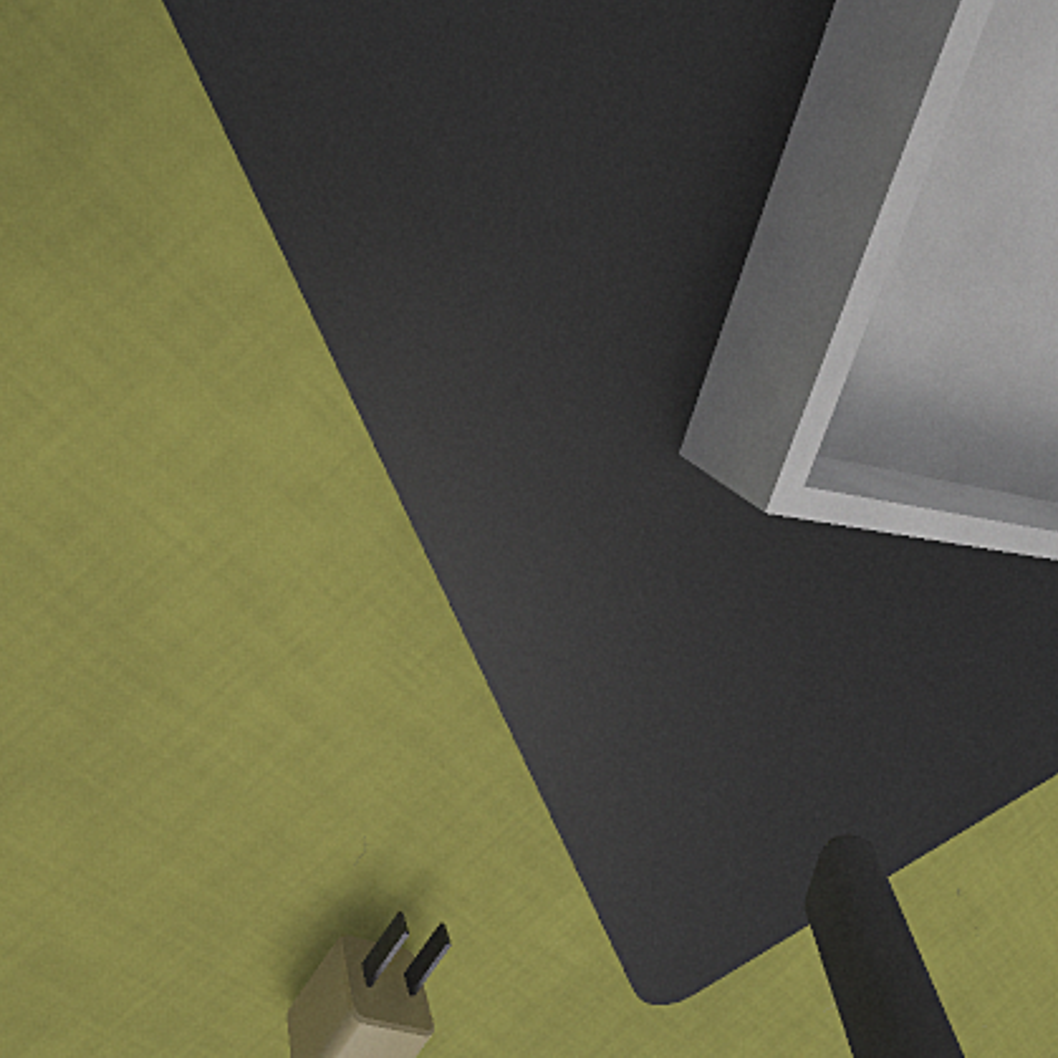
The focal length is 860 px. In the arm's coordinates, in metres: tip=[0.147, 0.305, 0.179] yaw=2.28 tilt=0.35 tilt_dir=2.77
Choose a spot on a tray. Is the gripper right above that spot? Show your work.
Tray: at (1036, 223)
Spot straight below the gripper: (306, 537)
Offset right in the image ≈ 0.174 m
Offset up in the image ≈ 0.060 m
Image right, in the arm's axes = (cos(yaw), sin(yaw)) = (cos(2.28), sin(2.28)) = (-0.651, 0.759)
Image up, in the arm's axes = (-sin(yaw), cos(yaw)) = (-0.759, -0.651)
Move = offset right * image right + offset up * image up = 0.174 * (-0.651, 0.759) + 0.060 * (-0.759, -0.651) = (-0.159, 0.093) m
New position = tip + move = (0.147, 0.305) + (-0.159, 0.093) = (-0.012, 0.398) m
Distance to move = sqrt((-0.159)^2 + 0.093^2) = 0.184 m
Lined up (within 0.02 m)? 0.184 >= 0.02, so no
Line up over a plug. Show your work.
Plug: at (367, 998)
Spot straight below the gripper: (306, 537)
Offset right in the image ≈ 0.005 m
Offset up in the image ≈ -0.114 m
Image right, in the arm's axes = (cos(yaw), sin(yaw)) = (cos(2.28), sin(2.28)) = (-0.651, 0.759)
Image up, in the arm's axes = (-sin(yaw), cos(yaw)) = (-0.759, -0.651)
Move = offset right * image right + offset up * image up = 0.005 * (-0.651, 0.759) + (-0.114) * (-0.759, -0.651) = (0.083, 0.078) m
New position = tip + move = (0.147, 0.305) + (0.083, 0.078) = (0.230, 0.383) m
Distance to move = sqrt(0.083^2 + 0.078^2) = 0.114 m
Lined up before the move (within 0.02 m)? 0.114 >= 0.02, so no
